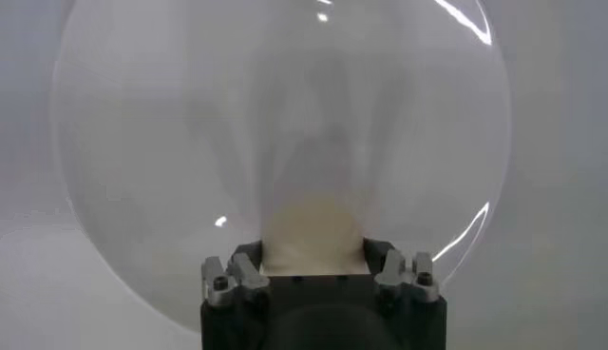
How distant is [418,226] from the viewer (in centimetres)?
25.2

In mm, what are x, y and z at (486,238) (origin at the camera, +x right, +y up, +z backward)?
(157, -50, -269)

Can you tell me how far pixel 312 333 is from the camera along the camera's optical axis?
4.83 inches

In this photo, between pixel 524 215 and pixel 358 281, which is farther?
pixel 524 215

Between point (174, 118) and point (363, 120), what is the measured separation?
5.52 inches

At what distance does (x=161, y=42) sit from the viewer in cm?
21.4

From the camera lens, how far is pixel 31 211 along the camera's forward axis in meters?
0.217

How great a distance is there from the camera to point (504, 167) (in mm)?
246

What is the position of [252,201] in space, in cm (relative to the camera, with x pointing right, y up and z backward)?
(-4.1, -1.5, -23.6)

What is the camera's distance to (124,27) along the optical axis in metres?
0.204

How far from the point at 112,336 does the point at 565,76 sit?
427 mm

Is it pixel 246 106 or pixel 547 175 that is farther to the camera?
pixel 547 175

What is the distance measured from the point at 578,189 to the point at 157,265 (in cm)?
36.0

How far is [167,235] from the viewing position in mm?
224

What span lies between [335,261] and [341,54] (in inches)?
6.05

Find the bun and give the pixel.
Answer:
(313,233)

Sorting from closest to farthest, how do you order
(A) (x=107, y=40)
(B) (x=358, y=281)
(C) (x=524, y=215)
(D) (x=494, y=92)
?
(B) (x=358, y=281)
(A) (x=107, y=40)
(D) (x=494, y=92)
(C) (x=524, y=215)

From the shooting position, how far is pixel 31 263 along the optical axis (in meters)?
0.219
